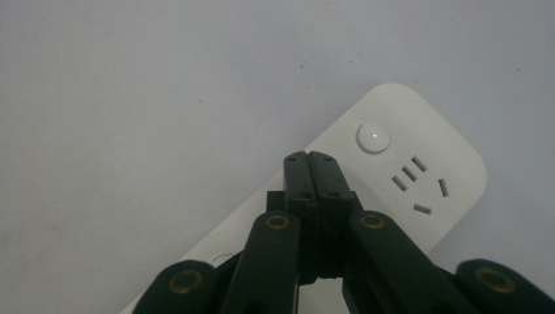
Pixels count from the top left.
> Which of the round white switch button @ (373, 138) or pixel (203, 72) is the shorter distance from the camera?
The round white switch button @ (373, 138) is closest.
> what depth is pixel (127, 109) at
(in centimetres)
Approximately 15.9 centimetres.
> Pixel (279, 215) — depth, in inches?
Depth: 2.9 inches.
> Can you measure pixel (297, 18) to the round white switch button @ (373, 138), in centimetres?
9.4 centimetres or so.
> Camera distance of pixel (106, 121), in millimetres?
The depth is 157 millimetres.
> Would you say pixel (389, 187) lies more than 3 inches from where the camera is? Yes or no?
yes
